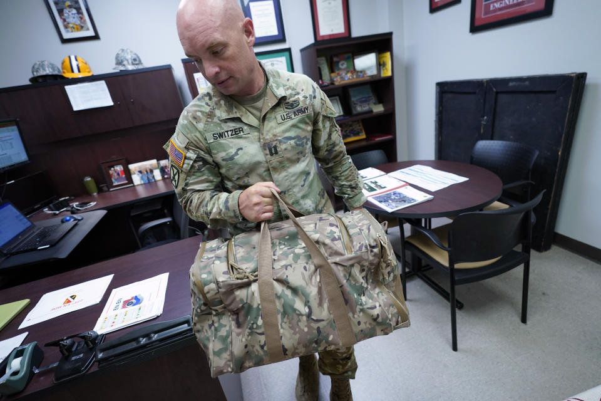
Prompt: what is distance between the camouflage duffel bag at <295, 290> and the paper document on table at <67, 301>
Response: 77.4 cm.

Prompt: Determine whether the colorful brochure at <133, 304> or the paper document on table at <67, 301> is larger by longest dimension.
Response: The paper document on table.

